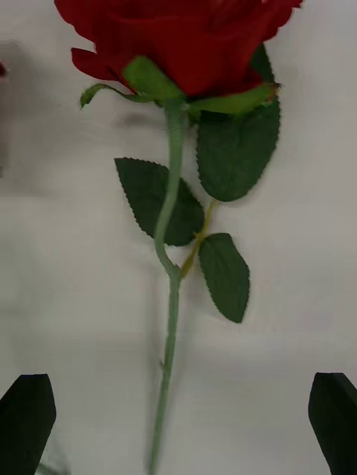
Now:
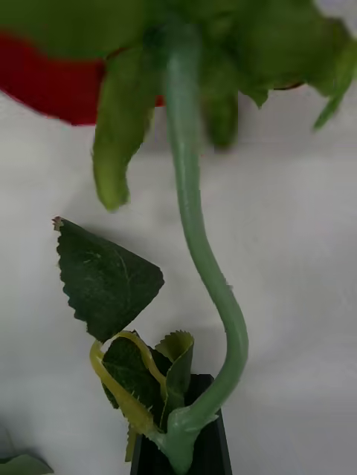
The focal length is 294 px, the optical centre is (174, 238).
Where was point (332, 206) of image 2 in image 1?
[115, 228]
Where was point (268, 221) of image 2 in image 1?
[80, 226]
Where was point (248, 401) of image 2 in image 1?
[53, 318]
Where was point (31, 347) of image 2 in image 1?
out of view
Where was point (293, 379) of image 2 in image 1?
[79, 313]
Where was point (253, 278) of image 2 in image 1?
[67, 254]
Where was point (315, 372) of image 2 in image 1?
[91, 312]
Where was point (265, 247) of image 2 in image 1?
[76, 239]
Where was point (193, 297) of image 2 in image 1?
[33, 255]
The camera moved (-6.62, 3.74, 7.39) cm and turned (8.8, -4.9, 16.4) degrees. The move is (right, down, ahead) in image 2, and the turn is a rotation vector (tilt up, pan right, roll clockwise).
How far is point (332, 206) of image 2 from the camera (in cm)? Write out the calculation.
Same point in image 1: (115, 228)
Lens distortion: small
With the camera's turn undone = (115, 228) rotated by (-8.8, 4.9, -16.4) degrees = (146, 286)
Shift in x = 146 − 332 = -186 px
Pixels from centre = 146 − 174 = -28 px
Depth = (focal length × move right − pixels from centre × move ahead) / shift = (294 × (-6.62) − (-28) × 7.39) / (-186) = (-1946.28 − (-206.92)) / (-186) = -1739.36 / (-186) = 9.4 cm
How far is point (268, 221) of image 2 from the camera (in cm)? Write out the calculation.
Same point in image 1: (80, 226)
Lens distortion: small
With the camera's turn undone = (80, 226) rotated by (-8.8, 4.9, -16.4) degrees = (113, 294)
Shift in x = 113 − 268 = -155 px
Pixels from centre = 113 − 174 = -61 px
Depth = (focal length × move right − pixels from centre × move ahead) / shift = (294 × (-6.62) − (-61) × 7.39) / (-155) = (-1946.28 − (-450.79)) / (-155) = -1495.49 / (-155) = 9.6 cm
